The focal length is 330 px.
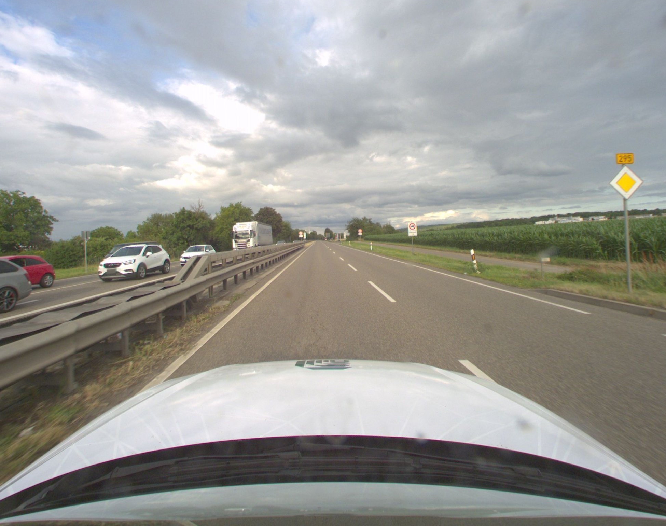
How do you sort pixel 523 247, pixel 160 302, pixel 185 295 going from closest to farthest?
pixel 160 302 → pixel 185 295 → pixel 523 247

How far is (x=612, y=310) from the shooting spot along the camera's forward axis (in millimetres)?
6970

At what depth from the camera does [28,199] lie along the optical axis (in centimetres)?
5446

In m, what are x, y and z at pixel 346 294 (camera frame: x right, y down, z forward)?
(0.35, 0.81, 9.02)

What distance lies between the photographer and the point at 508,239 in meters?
26.1

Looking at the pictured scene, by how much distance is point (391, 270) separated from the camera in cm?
1557

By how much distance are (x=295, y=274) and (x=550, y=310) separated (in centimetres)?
944

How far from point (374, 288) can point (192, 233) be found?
1586 inches

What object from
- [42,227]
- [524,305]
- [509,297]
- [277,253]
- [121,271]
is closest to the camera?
[524,305]

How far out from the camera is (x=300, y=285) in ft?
34.9

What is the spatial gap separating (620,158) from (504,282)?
15.3ft

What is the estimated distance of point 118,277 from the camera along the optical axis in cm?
1424

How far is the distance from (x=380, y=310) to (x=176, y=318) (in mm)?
3994

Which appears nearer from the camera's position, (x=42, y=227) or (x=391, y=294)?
(x=391, y=294)

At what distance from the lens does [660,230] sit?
57.5 ft

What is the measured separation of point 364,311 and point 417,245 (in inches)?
1670

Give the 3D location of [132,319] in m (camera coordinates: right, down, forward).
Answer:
(-2.59, 0.72, 4.23)

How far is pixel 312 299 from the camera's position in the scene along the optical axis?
830 centimetres

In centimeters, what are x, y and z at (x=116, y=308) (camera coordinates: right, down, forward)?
(-260, 54, 391)

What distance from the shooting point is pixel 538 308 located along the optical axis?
7284mm

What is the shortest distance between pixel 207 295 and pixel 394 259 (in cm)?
1632

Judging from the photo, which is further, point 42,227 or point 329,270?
point 42,227
